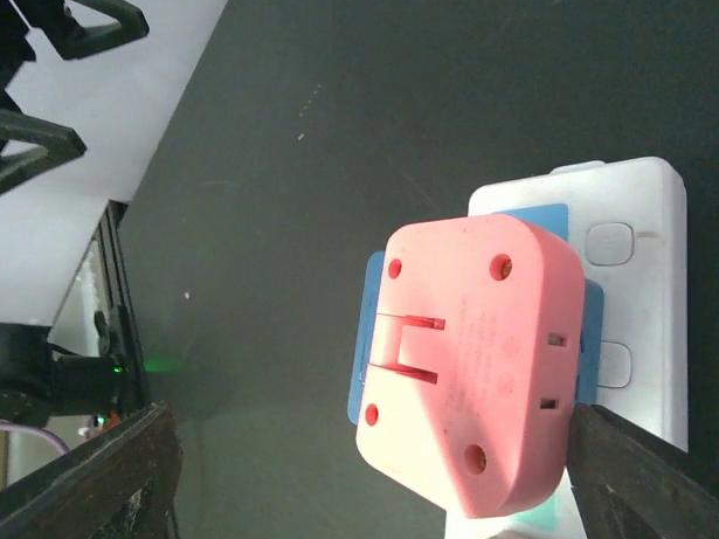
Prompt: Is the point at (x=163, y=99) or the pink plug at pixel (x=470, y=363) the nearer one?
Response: Looks like the pink plug at pixel (x=470, y=363).

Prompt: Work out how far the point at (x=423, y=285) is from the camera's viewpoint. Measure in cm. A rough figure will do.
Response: Approximately 12 centimetres.

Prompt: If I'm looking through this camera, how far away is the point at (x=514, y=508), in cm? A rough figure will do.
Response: I'd say 9 centimetres.

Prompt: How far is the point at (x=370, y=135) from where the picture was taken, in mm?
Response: The camera is 304 millimetres from the point at (x=370, y=135).

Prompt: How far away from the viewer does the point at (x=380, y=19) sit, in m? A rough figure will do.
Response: Roughly 0.32 metres.

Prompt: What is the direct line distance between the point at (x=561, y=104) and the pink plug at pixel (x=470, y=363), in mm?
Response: Estimated: 166 millimetres.

